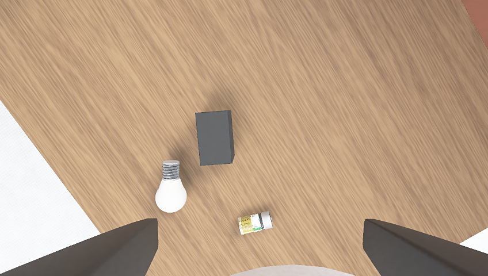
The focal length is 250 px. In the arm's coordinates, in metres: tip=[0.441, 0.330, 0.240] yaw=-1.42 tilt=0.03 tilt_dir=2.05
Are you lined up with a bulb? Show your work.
Bulb: at (171, 188)
Going straight down, the gripper lands at: (252, 149)
Error right in the picture ~ -0.119 m
Error up in the picture ~ -0.053 m
Picture right, in the arm's axes = (cos(yaw), sin(yaw)) = (cos(-1.42), sin(-1.42)) = (0.150, -0.989)
Picture up, in the arm's axes = (-sin(yaw), cos(yaw)) = (0.989, 0.150)
Move = error right * picture right + error up * picture up = -0.119 * (0.150, -0.989) + (-0.053) * (0.989, 0.150) = (-0.070, 0.110) m
Goal = tip + move = (0.441, 0.330) + (-0.070, 0.110) = (0.371, 0.440) m
Length of the move = sqrt((-0.070)**2 + 0.110**2) = 0.130 m
Lined up (within 0.02 m)? 0.130 >= 0.02, so no
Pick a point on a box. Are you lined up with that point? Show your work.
Box: at (215, 137)
Going straight down, the gripper lands at: (252, 149)
Error right in the picture ~ -0.051 m
Error up in the picture ~ 0.026 m
Picture right, in the arm's axes = (cos(yaw), sin(yaw)) = (cos(-1.42), sin(-1.42)) = (0.150, -0.989)
Picture up, in the arm's axes = (-sin(yaw), cos(yaw)) = (0.989, 0.150)
Move = error right * picture right + error up * picture up = -0.051 * (0.150, -0.989) + 0.026 * (0.989, 0.150) = (0.018, 0.054) m
Goal = tip + move = (0.441, 0.330) + (0.018, 0.054) = (0.459, 0.384) m
Length of the move = sqrt(0.018**2 + 0.054**2) = 0.057 m
Lined up (within 0.02 m)? 0.057 >= 0.02, so no
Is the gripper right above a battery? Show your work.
Battery: at (255, 222)
Going straight down, the gripper lands at: (252, 149)
Error right in the picture ~ 0.005 m
Error up in the picture ~ -0.110 m
Picture right, in the arm's axes = (cos(yaw), sin(yaw)) = (cos(-1.42), sin(-1.42)) = (0.150, -0.989)
Picture up, in the arm's axes = (-sin(yaw), cos(yaw)) = (0.989, 0.150)
Move = error right * picture right + error up * picture up = 0.005 * (0.150, -0.989) + (-0.110) * (0.989, 0.150) = (-0.108, -0.021) m
Goal = tip + move = (0.441, 0.330) + (-0.108, -0.021) = (0.333, 0.309) m
Length of the move = sqrt((-0.108)**2 + (-0.021)**2) = 0.110 m
Lined up (within 0.02 m)? 0.110 >= 0.02, so no
